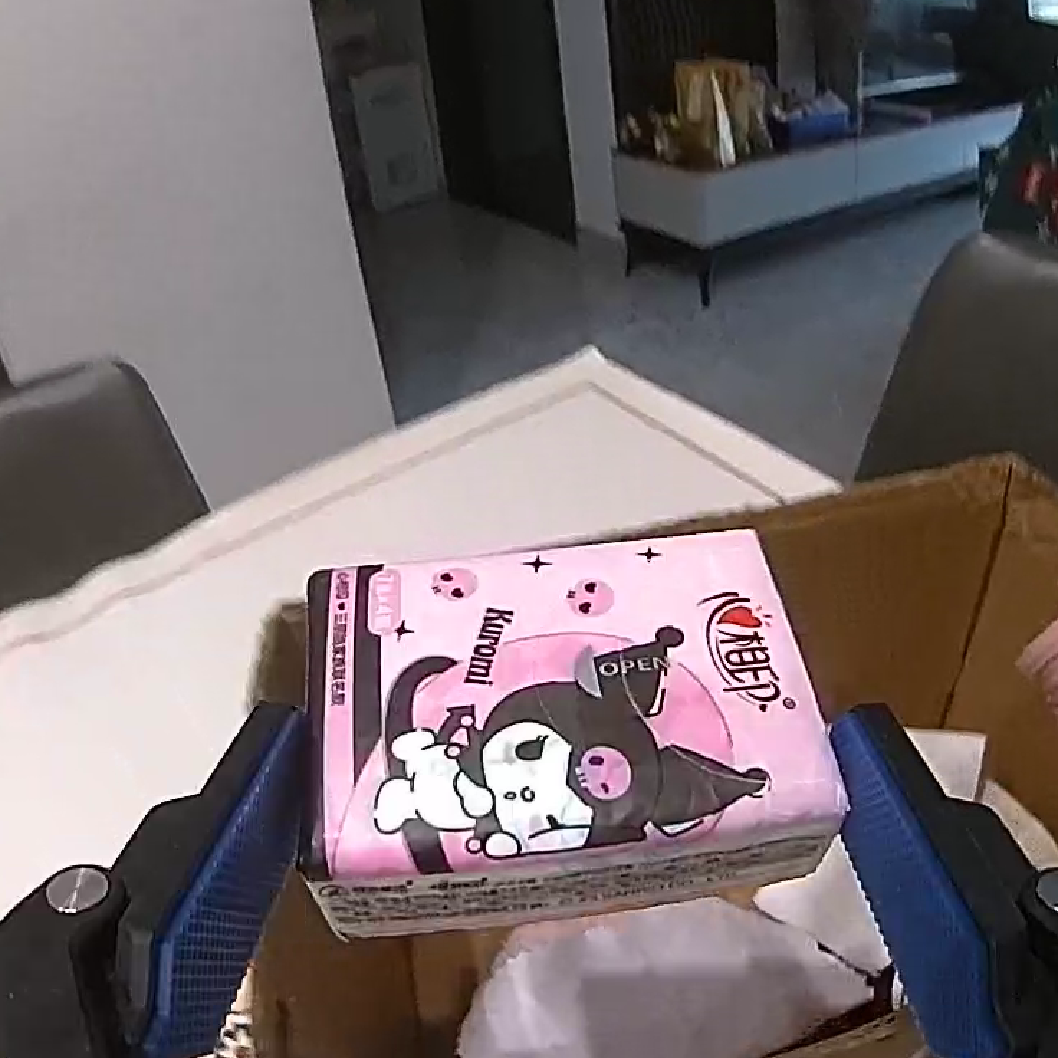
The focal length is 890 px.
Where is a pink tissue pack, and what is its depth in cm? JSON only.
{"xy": [552, 732], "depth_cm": 10.8}
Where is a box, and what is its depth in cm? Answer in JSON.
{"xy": [920, 590], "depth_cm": 27.7}
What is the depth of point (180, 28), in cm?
104.3
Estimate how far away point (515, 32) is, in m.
2.696
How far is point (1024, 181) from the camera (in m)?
1.142
